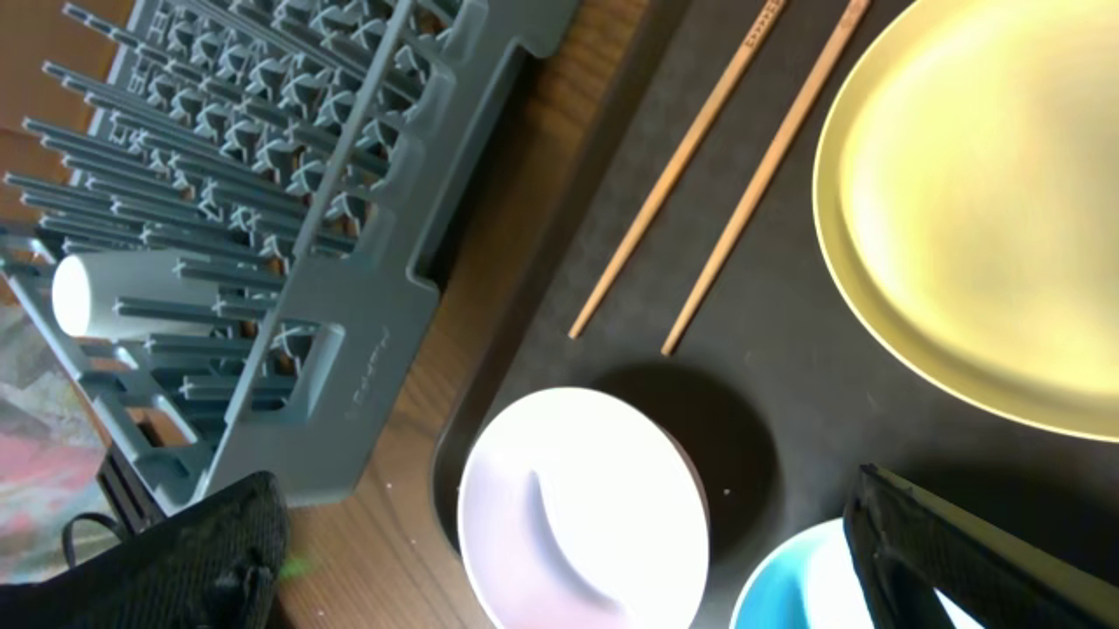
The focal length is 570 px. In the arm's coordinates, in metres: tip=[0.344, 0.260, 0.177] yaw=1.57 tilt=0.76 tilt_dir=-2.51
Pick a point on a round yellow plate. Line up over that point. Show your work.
Round yellow plate: at (966, 193)
Spot straight below the gripper: (757, 449)
Gap right in the picture ≈ 0.085 m
Gap up in the picture ≈ 0.103 m
Picture right, in the arm's axes = (cos(yaw), sin(yaw)) = (cos(1.57), sin(1.57)) = (0.001, 1.000)
Picture up, in the arm's axes = (-sin(yaw), cos(yaw)) = (-1.000, 0.001)
Move = gap right × picture right + gap up × picture up = 0.085 × (0.001, 1.000) + 0.103 × (-1.000, 0.001) = (-0.103, 0.085) m
Target = tip + move = (0.344, 0.260) + (-0.103, 0.085) = (0.241, 0.345) m
Length of the move = √((-0.103)² + 0.085²) = 0.134 m
Lined up before the move (within 0.02 m)? 0.134 ≥ 0.02, so no
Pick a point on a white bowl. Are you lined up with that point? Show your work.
White bowl: at (581, 495)
Spot straight below the gripper: (757, 449)
Gap right in the picture ≈ -0.086 m
Gap up in the picture ≈ -0.025 m
Picture right, in the arm's axes = (cos(yaw), sin(yaw)) = (cos(1.57), sin(1.57)) = (0.001, 1.000)
Picture up, in the arm's axes = (-sin(yaw), cos(yaw)) = (-1.000, 0.001)
Move = gap right × picture right + gap up × picture up = -0.086 × (0.001, 1.000) + (-0.025) × (-1.000, 0.001) = (0.025, -0.086) m
Target = tip + move = (0.344, 0.260) + (0.025, -0.086) = (0.369, 0.174) m
Length of the move = √(0.025² + (-0.086)²) = 0.090 m
Lined up (within 0.02 m)? 0.090 ≥ 0.02, so no
